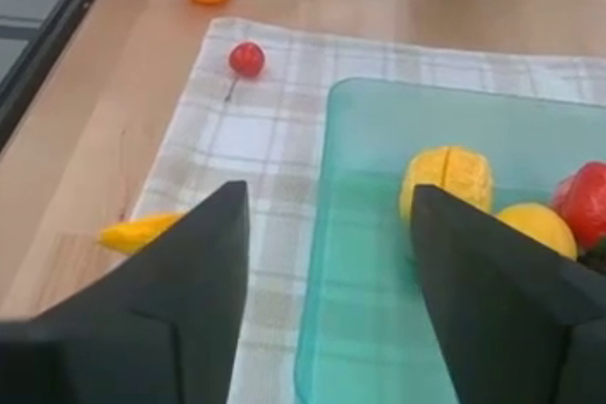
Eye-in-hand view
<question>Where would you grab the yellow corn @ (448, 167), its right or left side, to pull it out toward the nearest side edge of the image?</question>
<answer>right</answer>
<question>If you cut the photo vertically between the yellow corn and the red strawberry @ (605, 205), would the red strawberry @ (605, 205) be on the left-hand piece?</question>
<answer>no</answer>
